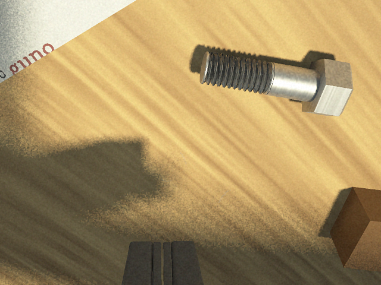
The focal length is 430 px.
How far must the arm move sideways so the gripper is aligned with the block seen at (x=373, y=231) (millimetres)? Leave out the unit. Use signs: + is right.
88

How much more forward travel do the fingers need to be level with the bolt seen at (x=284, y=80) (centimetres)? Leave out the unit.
5

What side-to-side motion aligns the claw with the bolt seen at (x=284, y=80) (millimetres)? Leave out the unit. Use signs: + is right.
42

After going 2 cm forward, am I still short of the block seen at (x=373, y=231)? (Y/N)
Y

